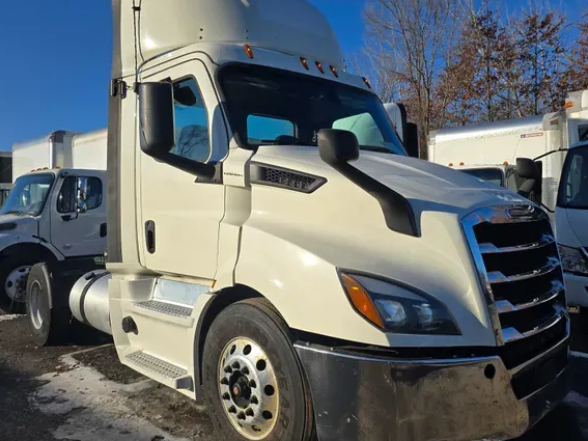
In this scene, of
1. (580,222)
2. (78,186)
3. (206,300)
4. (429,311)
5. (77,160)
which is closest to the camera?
(429,311)

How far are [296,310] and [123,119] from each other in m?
2.59

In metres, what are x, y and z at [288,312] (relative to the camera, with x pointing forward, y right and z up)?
(2.96, -0.03, -0.50)

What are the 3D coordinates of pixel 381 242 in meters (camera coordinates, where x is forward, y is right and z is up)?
(2.92, 0.47, -0.12)

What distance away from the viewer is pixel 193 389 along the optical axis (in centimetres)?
367

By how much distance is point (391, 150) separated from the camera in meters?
4.28

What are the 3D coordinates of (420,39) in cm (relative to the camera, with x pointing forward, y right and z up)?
(2394, 571, 814)

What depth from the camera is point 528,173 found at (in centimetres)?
484

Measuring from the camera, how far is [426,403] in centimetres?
266

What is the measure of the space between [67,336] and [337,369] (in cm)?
484

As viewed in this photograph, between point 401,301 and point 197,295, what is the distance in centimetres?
171

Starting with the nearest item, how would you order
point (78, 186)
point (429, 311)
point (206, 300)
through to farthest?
1. point (429, 311)
2. point (206, 300)
3. point (78, 186)

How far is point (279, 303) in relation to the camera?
9.88ft

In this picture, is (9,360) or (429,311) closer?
(429,311)

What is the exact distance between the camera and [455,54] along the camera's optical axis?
23579mm

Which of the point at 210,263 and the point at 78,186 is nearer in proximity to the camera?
the point at 210,263

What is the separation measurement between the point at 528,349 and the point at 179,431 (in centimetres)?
251

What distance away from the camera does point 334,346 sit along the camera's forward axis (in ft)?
9.19

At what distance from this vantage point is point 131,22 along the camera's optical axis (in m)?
4.57

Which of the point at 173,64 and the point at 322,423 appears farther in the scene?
the point at 173,64

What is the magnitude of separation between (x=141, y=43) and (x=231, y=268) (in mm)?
2284

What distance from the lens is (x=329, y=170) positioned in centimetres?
321

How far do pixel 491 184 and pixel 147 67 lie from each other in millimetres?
2844
